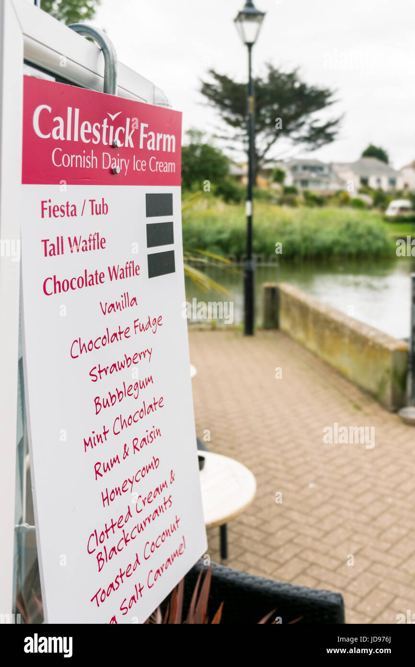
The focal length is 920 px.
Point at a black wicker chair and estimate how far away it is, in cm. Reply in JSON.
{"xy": [263, 599], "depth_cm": 287.8}
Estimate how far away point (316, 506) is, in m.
4.08
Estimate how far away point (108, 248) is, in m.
2.40
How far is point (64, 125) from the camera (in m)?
2.32
